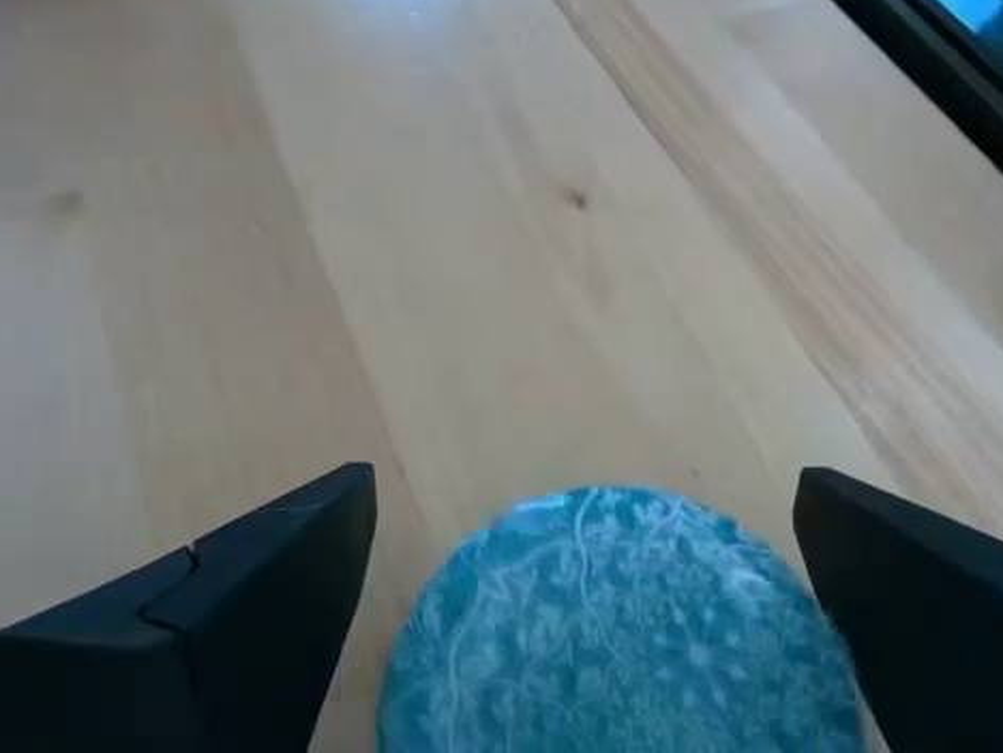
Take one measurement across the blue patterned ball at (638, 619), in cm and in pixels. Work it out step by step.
True size ≈ 5.9 cm
Endpoints: (410, 619), (830, 619)
Size in the image = 830 − 410 = 420 px
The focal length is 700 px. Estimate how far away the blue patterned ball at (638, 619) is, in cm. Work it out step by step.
Distance = focal length × true size / size in the image = 700 × 5.9 / 420 = 9.8 cm
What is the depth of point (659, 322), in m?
0.163
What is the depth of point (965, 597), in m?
0.071
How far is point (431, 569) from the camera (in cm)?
13.1
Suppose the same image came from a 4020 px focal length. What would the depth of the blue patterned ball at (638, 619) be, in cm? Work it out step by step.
Distance = focal length × true size / size in the image = 4020 × 5.9 / 420 = 56.5 cm
